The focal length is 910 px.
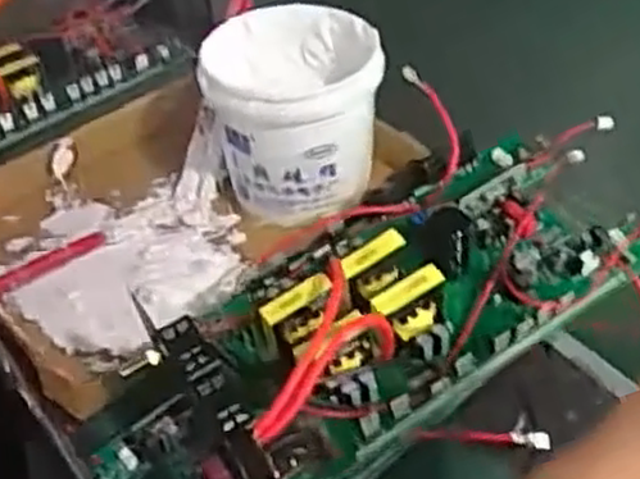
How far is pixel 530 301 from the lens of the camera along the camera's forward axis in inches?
19.25

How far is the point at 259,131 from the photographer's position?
0.60 m

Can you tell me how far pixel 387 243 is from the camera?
0.50 m

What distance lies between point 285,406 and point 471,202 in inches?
6.82

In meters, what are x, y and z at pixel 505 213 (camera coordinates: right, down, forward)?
(0.110, -0.016, 0.535)

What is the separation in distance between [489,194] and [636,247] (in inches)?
3.52

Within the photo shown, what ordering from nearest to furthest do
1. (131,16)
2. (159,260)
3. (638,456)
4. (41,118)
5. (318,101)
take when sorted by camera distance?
(638,456), (318,101), (159,260), (41,118), (131,16)

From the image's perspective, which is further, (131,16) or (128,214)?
(131,16)

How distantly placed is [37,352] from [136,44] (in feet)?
1.25

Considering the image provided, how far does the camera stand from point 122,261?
642mm

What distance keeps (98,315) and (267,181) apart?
145mm

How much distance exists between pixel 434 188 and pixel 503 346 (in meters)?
0.12

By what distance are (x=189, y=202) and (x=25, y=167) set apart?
13.5 cm

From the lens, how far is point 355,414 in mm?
461

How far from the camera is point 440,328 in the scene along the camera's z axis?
0.48 m

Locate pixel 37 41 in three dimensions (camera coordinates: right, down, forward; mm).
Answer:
(-250, -176, 805)

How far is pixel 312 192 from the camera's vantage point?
63.9 centimetres

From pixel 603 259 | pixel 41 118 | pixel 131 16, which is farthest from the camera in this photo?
pixel 131 16

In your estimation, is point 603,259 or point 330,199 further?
point 330,199

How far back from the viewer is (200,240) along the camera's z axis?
2.161 ft

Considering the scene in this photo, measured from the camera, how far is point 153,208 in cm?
67.3

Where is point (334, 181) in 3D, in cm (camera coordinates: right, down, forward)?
(1.0, -4.1, 63.6)

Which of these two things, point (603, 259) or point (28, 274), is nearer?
point (603, 259)
